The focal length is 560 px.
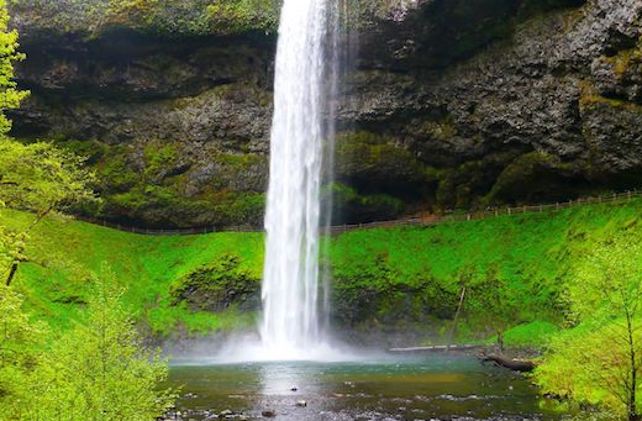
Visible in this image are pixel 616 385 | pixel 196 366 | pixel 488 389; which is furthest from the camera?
pixel 196 366

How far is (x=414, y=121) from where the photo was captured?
40.4m

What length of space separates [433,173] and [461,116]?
5.17 meters

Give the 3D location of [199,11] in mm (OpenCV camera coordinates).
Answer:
(-8563, -13965, 38532)

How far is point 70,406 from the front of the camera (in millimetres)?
7218

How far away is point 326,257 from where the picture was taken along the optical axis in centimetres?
3868

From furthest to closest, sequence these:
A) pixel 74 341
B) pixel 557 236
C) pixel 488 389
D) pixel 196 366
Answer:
1. pixel 557 236
2. pixel 196 366
3. pixel 488 389
4. pixel 74 341

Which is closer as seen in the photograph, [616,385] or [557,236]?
[616,385]

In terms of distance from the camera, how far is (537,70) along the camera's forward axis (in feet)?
114

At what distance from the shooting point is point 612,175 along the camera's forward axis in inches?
1350

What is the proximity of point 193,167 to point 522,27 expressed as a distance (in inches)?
1024

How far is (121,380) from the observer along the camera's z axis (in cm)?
946

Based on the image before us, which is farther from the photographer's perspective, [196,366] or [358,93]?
[358,93]

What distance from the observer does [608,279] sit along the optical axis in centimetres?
1266

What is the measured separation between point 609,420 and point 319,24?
100 ft

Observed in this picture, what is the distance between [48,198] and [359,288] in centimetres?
2309

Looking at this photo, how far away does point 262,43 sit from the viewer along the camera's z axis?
4055cm

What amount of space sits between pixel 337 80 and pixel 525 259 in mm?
17234

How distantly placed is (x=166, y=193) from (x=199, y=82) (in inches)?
363

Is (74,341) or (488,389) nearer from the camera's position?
(74,341)

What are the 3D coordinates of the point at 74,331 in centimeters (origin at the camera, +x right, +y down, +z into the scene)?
(-440, 215, 983)

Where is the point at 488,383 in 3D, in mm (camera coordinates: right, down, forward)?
(6049, 6261, 20447)

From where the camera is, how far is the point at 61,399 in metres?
7.03
